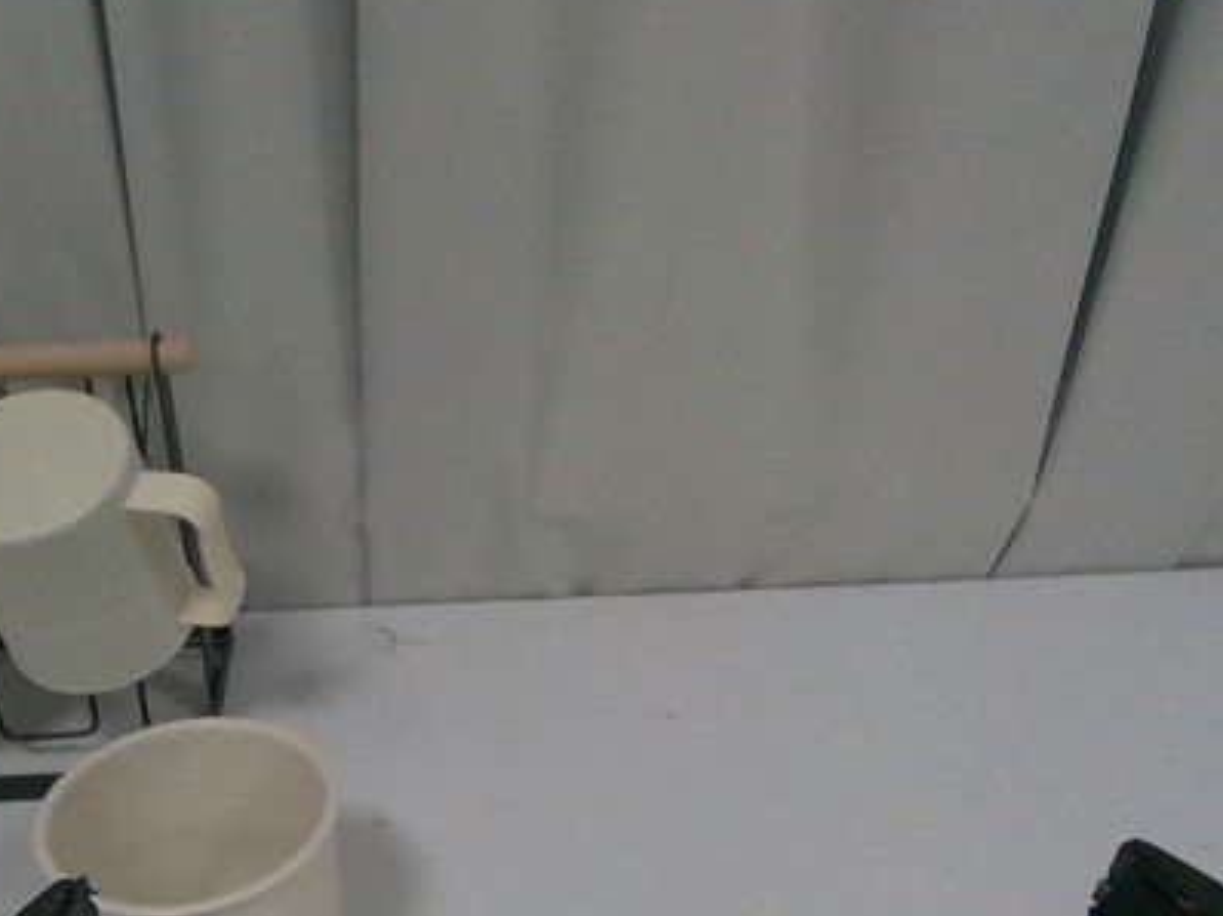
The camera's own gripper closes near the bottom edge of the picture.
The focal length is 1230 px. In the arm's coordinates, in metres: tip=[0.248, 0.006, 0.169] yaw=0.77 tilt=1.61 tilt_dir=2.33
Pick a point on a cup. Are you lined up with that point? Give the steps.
Cup: pixel (195, 825)
Where the gripper would land if lowered straight down: below the image
Error right in the image ≈ -0.104 m
Error up in the image ≈ 0.275 m
Image right, in the arm's axes = (cos(yaw), sin(yaw)) = (cos(0.77), sin(0.77)) = (0.718, 0.696)
Image up, in the arm's axes = (-sin(yaw), cos(yaw)) = (-0.696, 0.718)
Move = error right × image right + error up × image up = -0.104 × (0.718, 0.696) + 0.275 × (-0.696, 0.718) = (-0.266, 0.125) m
New position = tip + move = (0.248, 0.006) + (-0.266, 0.125) = (-0.018, 0.131) m
Length of the move = √((-0.266)² + 0.125²) = 0.294 m
Lined up (within 0.02 m)? 0.294 ≥ 0.02, so no
